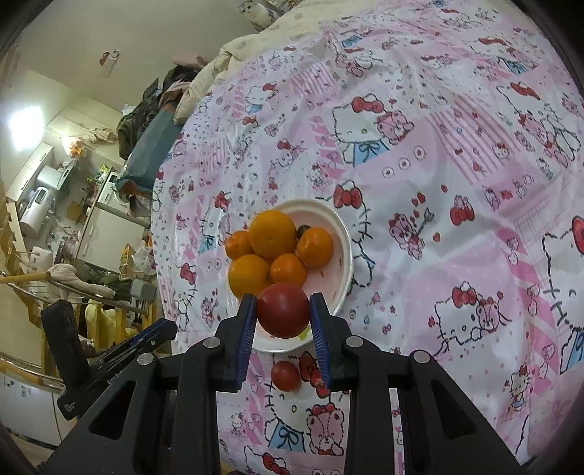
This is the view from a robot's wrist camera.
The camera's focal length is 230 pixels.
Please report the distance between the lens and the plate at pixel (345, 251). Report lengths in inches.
8.9 inches
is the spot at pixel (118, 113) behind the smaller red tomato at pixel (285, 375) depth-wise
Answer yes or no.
yes
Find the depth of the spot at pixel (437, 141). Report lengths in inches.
7.3 inches
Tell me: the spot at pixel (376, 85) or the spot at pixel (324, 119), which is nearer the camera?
the spot at pixel (376, 85)
